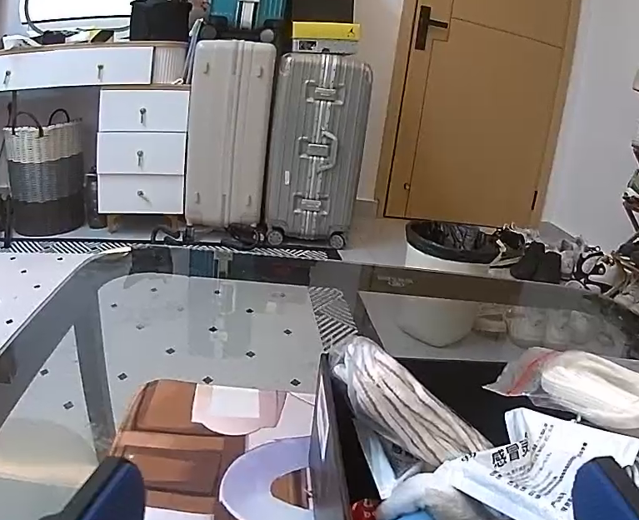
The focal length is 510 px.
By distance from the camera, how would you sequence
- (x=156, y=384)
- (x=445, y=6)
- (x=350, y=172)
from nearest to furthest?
(x=156, y=384) < (x=350, y=172) < (x=445, y=6)

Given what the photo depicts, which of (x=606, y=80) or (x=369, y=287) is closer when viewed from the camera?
(x=369, y=287)

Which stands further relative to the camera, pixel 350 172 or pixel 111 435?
pixel 350 172

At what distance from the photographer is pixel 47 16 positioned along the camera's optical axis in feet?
6.113

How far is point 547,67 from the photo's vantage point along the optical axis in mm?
2355

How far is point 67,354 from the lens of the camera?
364mm

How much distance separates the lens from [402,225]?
8.095ft

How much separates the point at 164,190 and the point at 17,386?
1656mm

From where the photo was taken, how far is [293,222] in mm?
1969

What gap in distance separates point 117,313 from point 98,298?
38 millimetres

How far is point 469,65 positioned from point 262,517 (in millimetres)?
2468

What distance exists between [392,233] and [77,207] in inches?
54.47

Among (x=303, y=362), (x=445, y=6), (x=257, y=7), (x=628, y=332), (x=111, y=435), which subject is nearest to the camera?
(x=111, y=435)

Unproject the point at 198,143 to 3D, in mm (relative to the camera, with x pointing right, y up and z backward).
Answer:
(-446, 432, -1822)

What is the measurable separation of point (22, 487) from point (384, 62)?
2342 millimetres

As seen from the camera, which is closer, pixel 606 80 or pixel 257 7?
pixel 257 7

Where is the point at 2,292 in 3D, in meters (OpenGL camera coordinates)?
(-0.992, -0.074, -1.377)

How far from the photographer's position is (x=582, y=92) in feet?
7.492

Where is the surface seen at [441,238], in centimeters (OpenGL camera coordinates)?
(35.0, 6.4, -144.1)

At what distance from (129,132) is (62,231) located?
48.6 cm

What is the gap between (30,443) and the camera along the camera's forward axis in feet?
0.864

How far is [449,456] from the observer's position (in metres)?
0.207

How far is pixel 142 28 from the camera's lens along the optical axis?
1.698 m
